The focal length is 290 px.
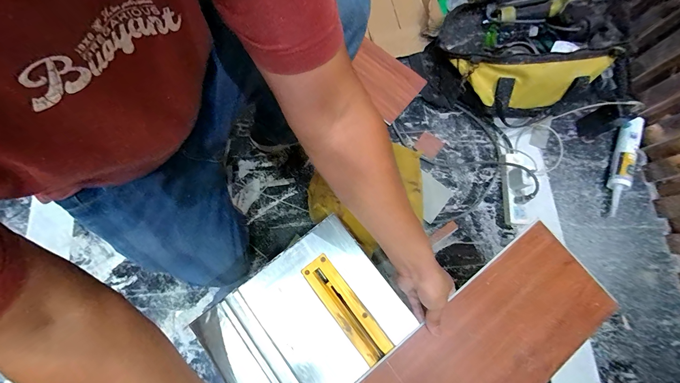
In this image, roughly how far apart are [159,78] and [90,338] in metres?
0.284

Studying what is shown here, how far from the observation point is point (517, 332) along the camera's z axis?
1.538ft

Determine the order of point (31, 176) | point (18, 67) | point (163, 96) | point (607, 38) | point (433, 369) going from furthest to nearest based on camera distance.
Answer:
point (607, 38)
point (433, 369)
point (163, 96)
point (31, 176)
point (18, 67)

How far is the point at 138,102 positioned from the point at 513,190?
2.738ft

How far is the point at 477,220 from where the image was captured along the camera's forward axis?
2.617 feet

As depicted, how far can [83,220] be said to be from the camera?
497mm

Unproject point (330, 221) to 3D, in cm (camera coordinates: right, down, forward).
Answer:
(-1.7, 5.2, 49.9)

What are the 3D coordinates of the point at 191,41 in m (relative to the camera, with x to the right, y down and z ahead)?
(-0.133, -0.135, 0.256)

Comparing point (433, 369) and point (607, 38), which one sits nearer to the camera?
point (433, 369)

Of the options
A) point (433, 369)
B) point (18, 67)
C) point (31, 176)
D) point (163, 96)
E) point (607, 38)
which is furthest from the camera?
point (607, 38)

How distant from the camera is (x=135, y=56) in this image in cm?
24.0

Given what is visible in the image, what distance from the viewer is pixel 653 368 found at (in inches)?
28.92

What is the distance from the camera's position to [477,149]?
0.845 meters

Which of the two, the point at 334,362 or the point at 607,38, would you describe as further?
the point at 607,38

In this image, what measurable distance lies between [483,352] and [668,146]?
909mm

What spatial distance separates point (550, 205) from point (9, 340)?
3.516ft

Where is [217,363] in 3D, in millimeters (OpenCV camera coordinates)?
(-195, 273, 454)

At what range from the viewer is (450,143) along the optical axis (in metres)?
0.847

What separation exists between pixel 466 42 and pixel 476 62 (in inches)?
3.66

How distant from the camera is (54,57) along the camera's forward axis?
19.0 centimetres

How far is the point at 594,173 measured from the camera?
2.743ft

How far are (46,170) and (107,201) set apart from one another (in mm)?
293
